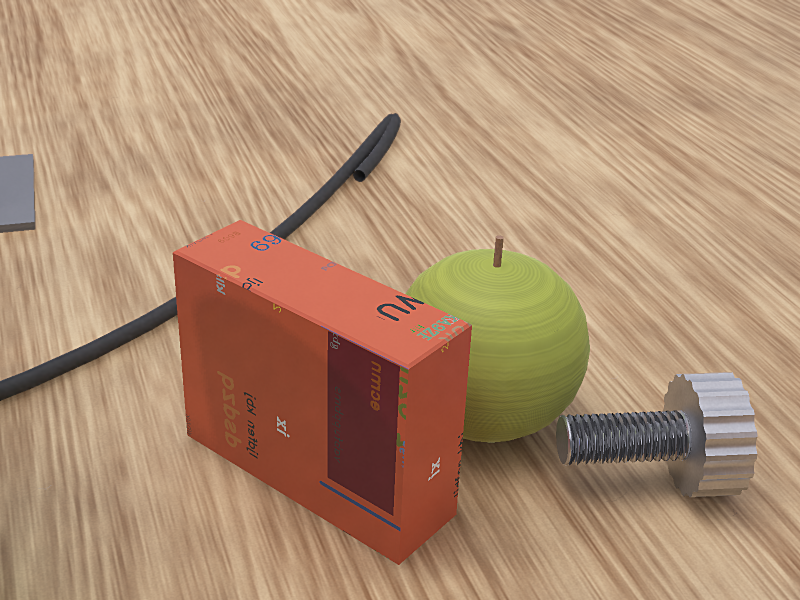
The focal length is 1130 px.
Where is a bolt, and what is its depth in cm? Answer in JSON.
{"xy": [682, 433], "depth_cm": 34.5}
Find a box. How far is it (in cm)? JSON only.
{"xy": [324, 384], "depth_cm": 31.3}
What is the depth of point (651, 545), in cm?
33.6
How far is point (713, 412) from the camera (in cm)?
33.4
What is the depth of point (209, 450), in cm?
36.6
